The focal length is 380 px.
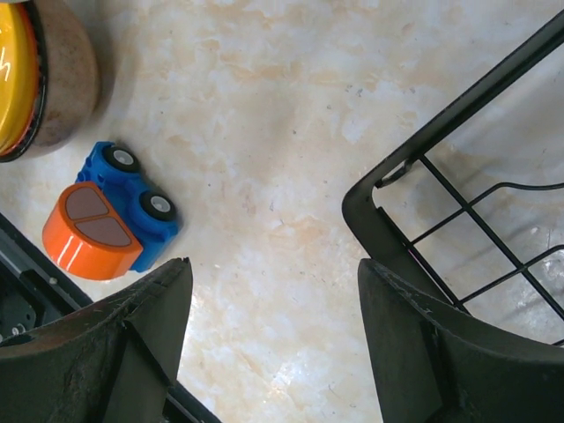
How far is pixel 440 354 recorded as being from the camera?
0.244 feet

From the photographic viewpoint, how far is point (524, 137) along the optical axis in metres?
0.180

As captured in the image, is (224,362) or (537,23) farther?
(224,362)

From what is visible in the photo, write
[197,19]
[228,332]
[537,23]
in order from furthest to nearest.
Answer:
1. [228,332]
2. [197,19]
3. [537,23]

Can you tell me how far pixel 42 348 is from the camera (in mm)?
64

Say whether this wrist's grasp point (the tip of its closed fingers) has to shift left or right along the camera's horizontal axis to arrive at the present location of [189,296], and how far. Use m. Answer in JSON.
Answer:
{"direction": "left", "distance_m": 0.032}

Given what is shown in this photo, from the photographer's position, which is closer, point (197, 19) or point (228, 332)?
point (197, 19)

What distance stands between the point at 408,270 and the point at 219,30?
0.189 meters

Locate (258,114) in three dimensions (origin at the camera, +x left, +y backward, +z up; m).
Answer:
(0.015, -0.243, 0.062)

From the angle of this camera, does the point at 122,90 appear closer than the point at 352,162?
No

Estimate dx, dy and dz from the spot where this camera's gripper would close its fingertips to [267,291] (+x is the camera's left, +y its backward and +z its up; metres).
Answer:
(0.006, -0.111, -0.033)

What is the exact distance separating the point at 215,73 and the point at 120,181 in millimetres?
104

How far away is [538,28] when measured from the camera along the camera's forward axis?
17.2cm

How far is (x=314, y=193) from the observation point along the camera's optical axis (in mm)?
234

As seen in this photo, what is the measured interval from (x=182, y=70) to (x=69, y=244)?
0.447ft

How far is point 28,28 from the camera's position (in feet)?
0.738

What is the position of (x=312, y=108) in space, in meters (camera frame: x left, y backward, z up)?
(-0.018, -0.226, 0.061)

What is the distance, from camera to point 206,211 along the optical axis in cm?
27.3

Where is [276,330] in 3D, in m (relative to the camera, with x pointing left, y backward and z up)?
(0.004, -0.262, -0.082)

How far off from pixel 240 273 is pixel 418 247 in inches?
4.81

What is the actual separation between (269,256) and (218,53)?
0.452ft

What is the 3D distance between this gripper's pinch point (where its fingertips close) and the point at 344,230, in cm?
9.0

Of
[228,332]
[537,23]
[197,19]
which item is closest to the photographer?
[537,23]

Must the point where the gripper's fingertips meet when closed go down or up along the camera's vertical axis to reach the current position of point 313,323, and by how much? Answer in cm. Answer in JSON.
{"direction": "down", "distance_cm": 5.2}

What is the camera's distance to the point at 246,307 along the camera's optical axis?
271mm

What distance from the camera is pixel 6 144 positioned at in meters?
0.241

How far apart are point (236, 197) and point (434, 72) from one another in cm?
14.2
